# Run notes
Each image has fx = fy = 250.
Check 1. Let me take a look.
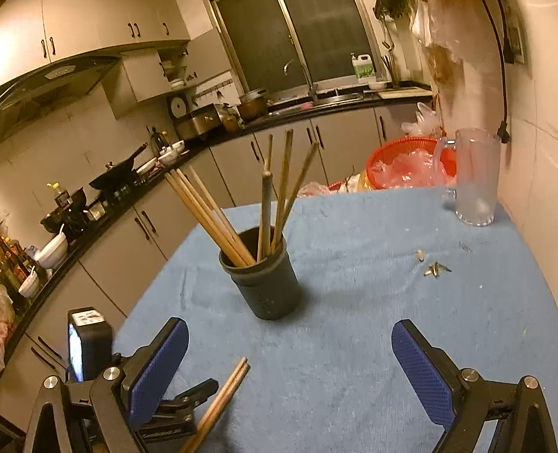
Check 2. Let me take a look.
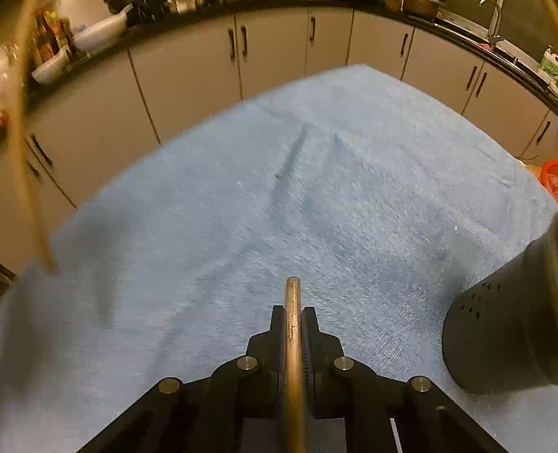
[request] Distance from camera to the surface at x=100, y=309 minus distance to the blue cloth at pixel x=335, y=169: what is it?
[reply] around -2.4 inches
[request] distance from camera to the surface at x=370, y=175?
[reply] around 7.4 inches
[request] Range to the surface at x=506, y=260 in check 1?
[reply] around 9.8 inches
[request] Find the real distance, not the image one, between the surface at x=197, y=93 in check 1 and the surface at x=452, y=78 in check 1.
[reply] around 78.3 inches
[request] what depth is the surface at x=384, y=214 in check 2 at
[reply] around 6.6 inches
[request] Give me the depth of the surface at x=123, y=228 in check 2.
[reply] around 6.3 inches
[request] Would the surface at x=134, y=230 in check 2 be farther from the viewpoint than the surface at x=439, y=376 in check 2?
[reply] yes
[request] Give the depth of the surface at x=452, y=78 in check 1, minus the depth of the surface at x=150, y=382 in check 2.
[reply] 21.6 inches
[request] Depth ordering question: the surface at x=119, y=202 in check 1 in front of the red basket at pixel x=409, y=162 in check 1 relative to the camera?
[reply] no
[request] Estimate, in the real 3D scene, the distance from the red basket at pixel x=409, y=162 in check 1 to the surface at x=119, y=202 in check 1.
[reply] around 49.2 inches
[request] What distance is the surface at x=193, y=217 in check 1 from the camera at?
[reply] around 57.7 inches
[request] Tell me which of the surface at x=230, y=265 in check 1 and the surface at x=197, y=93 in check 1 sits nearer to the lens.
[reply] the surface at x=230, y=265 in check 1
